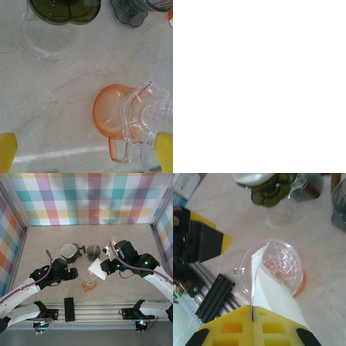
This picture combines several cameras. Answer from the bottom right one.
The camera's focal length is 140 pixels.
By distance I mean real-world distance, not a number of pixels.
range the spot at pixel (220, 202) to the spot at pixel (209, 330) - 55 cm.
the spot at pixel (193, 239) distance from the spot at pixel (233, 320) - 16 cm.
far object the spot at pixel (209, 330) vs the spot at pixel (181, 202) - The spot at pixel (181, 202).
the spot at pixel (193, 239) distance to camera - 19 cm.
estimated depth of the spot at pixel (220, 202) - 53 cm.
the spot at pixel (197, 205)–the spot at pixel (271, 322) distance - 63 cm.
the spot at pixel (197, 205) z-depth - 58 cm.
